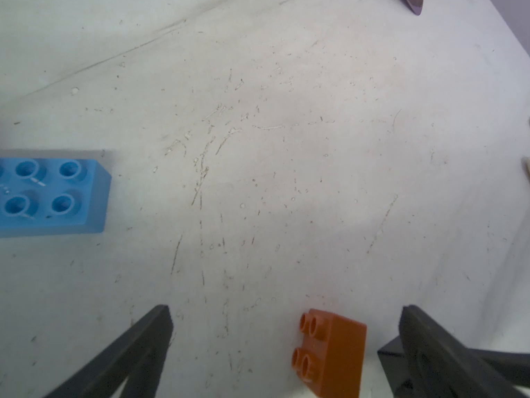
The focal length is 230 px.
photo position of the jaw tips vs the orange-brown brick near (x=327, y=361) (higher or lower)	higher
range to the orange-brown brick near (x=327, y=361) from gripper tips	3 cm
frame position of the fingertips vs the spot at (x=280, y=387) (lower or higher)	higher
